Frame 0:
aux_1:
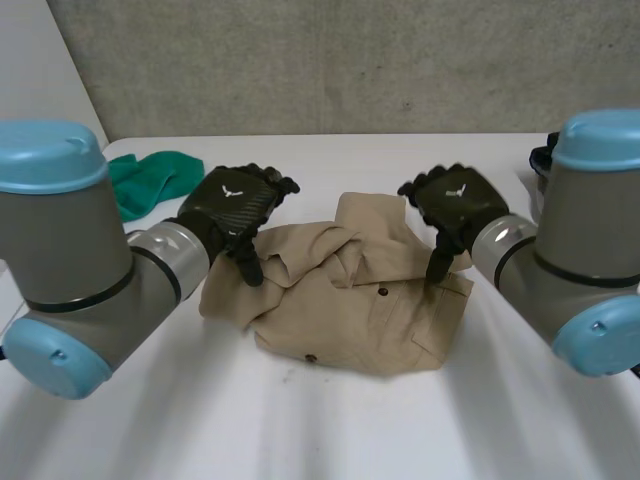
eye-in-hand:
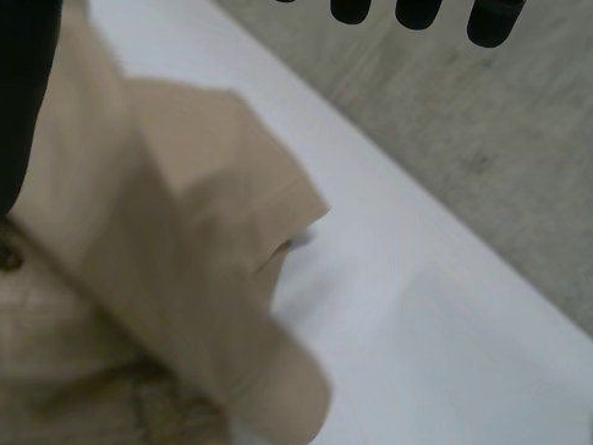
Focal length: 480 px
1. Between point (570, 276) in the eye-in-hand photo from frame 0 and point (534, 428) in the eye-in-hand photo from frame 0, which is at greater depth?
Point (570, 276) in the eye-in-hand photo from frame 0, it's more distant.
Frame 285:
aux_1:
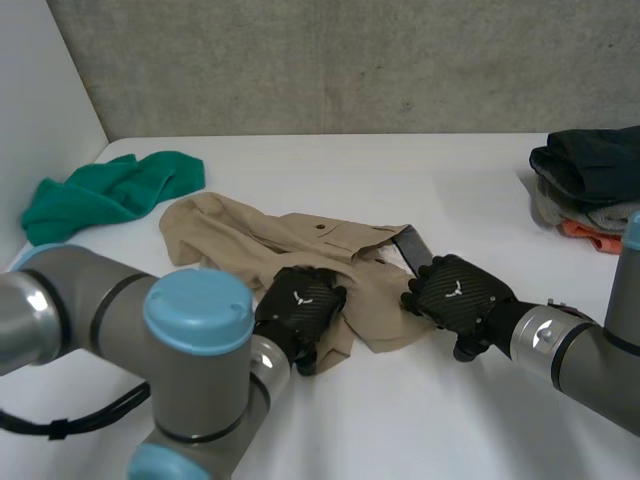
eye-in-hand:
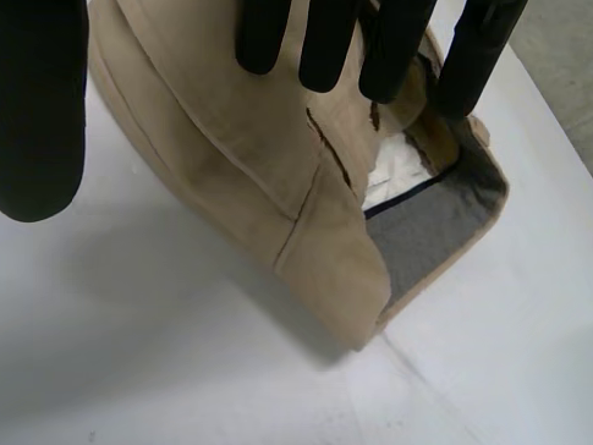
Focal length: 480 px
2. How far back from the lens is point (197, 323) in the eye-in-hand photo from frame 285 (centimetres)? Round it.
16 cm, roughly.
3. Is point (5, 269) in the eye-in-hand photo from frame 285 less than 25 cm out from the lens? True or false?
true
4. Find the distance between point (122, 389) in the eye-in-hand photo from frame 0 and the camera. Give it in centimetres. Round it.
Maybe 21 cm.
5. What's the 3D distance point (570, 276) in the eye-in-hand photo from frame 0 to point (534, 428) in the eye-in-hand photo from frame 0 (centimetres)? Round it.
roughly 28 cm
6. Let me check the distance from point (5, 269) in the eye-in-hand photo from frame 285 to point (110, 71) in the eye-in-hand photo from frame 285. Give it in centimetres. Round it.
~8 cm
